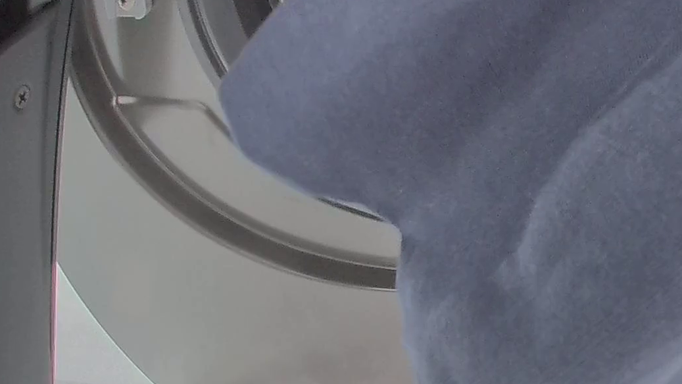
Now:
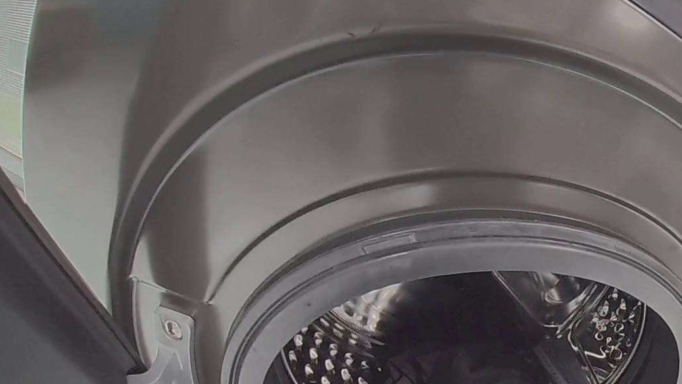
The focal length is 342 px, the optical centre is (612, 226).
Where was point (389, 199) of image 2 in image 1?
out of view
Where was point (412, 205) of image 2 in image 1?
out of view
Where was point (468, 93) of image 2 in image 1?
out of view
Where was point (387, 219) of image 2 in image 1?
out of view
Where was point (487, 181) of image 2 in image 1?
out of view
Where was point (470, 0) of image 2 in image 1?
out of view
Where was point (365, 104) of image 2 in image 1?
out of view
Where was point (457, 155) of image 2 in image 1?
out of view
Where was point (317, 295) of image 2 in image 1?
moved
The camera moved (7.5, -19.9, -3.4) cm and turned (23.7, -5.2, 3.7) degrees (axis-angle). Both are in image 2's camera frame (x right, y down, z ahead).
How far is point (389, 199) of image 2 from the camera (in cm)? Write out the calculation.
Same point in image 1: out of view, so can't triangulate
Estimated depth: about 11.4 cm
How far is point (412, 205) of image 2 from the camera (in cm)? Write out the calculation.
Same point in image 1: out of view, so can't triangulate
Estimated depth: about 11.9 cm
